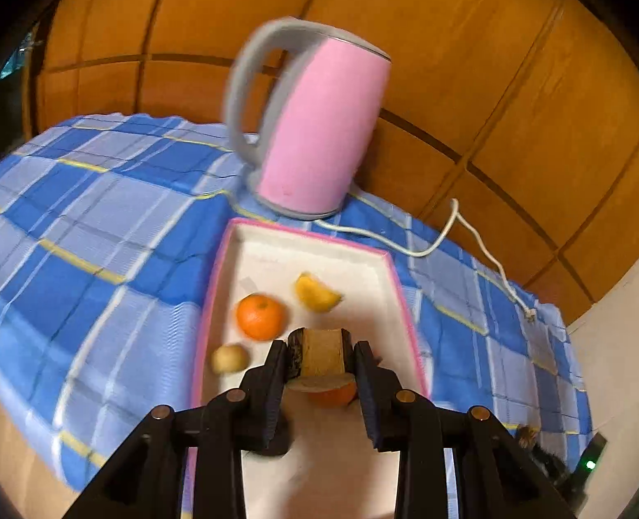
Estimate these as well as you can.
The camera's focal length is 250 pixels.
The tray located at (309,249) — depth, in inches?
about 11 inches

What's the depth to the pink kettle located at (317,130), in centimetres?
about 25 centimetres

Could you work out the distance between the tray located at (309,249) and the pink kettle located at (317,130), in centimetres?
about 14 centimetres

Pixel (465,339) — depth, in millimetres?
about 307 millimetres

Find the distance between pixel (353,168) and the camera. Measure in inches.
about 13 inches

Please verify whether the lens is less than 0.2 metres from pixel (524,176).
no

